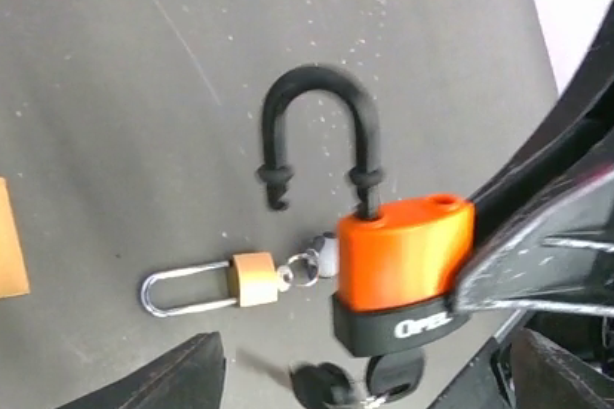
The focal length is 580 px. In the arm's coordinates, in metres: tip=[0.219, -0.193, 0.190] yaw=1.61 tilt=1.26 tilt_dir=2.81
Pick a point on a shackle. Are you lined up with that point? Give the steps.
Shackle: pixel (313, 77)
Where the gripper would land if lowered straight down: (87, 371)
Offset right in the image ≈ -0.020 m, after correcting for the viewing angle (in raw pixels, the point is right of the landing spot)
Offset up in the image ≈ 0.068 m
Image right, in the arm's axes = (cos(yaw), sin(yaw)) = (cos(1.61), sin(1.61)) = (-0.039, 0.999)
Image up, in the arm's axes = (-sin(yaw), cos(yaw)) = (-0.999, -0.039)
Move = offset right × image right + offset up × image up = -0.020 × (-0.039, 0.999) + 0.068 × (-0.999, -0.039) = (-0.067, -0.023) m
New position = tip + move = (0.219, -0.193) + (-0.067, -0.023) = (0.152, -0.216) m
Distance to move = √((-0.067)² + (-0.023)²) = 0.071 m
Lined up (within 0.02 m)? 0.071 ≥ 0.02, so no
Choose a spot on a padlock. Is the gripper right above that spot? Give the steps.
Padlock: pixel (254, 285)
Where the gripper would land if lowered straight down: (87, 371)
Offset right in the image ≈ 0.083 m
Offset up in the image ≈ 0.052 m
Image right, in the arm's axes = (cos(yaw), sin(yaw)) = (cos(1.61), sin(1.61)) = (-0.039, 0.999)
Image up, in the arm's axes = (-sin(yaw), cos(yaw)) = (-0.999, -0.039)
Move = offset right × image right + offset up × image up = 0.083 × (-0.039, 0.999) + 0.052 × (-0.999, -0.039) = (-0.055, 0.081) m
New position = tip + move = (0.219, -0.193) + (-0.055, 0.081) = (0.164, -0.112) m
Distance to move = √((-0.055)² + 0.081²) = 0.098 m
Lined up (within 0.02 m)? 0.098 ≥ 0.02, so no
